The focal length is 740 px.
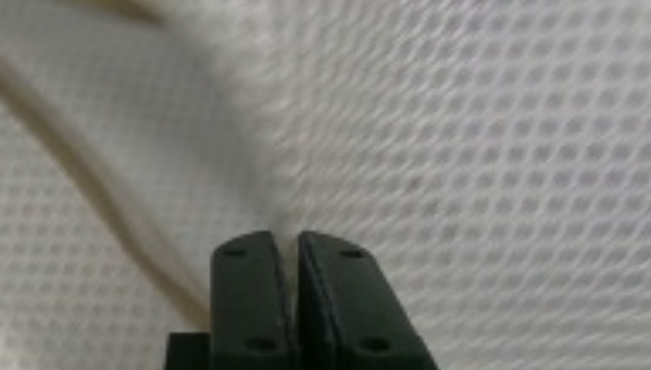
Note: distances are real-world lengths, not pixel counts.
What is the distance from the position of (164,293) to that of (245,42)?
0.054m

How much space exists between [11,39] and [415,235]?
0.093 metres

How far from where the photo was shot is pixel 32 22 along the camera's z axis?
15.1 cm

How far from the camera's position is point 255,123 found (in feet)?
0.416

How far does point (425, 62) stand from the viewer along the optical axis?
0.462ft

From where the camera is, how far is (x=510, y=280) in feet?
0.473

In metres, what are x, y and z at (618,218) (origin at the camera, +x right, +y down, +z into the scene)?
(0.054, 0.007, 0.145)

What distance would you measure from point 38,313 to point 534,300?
0.100m

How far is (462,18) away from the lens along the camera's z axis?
0.142 m

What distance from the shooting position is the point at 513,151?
0.468ft

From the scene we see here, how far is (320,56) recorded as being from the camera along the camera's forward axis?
0.131m

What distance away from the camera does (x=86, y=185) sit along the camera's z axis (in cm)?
15.2

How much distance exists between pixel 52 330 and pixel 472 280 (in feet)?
0.280

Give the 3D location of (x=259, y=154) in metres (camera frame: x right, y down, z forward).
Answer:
(-0.012, -0.005, 0.129)

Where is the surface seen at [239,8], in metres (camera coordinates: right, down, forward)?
(-0.014, -0.028, 0.122)

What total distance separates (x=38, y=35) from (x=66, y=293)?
0.178 feet

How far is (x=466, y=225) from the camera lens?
0.465 ft
